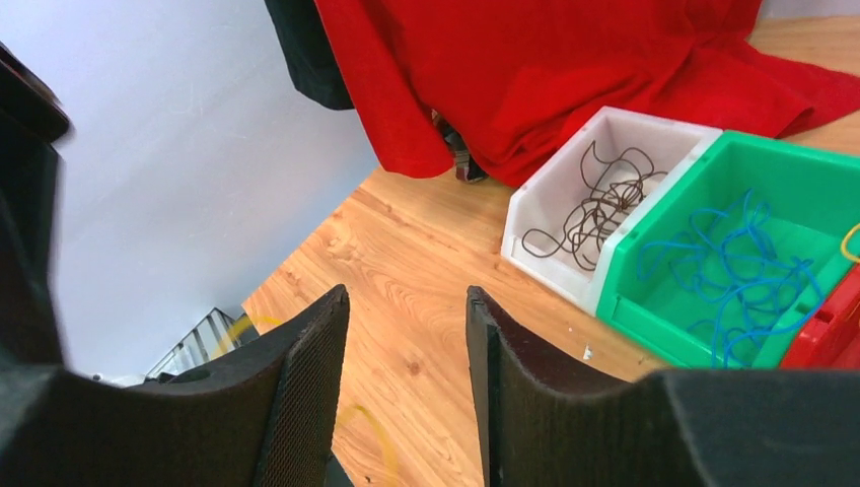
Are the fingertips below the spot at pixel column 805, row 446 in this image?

No.

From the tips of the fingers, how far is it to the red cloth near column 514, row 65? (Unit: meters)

0.380 meters.

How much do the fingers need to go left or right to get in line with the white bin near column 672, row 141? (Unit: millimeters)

Right 227 millimeters.

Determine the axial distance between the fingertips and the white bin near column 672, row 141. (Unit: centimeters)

23.9 centimeters.

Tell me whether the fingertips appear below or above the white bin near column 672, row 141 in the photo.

Below.

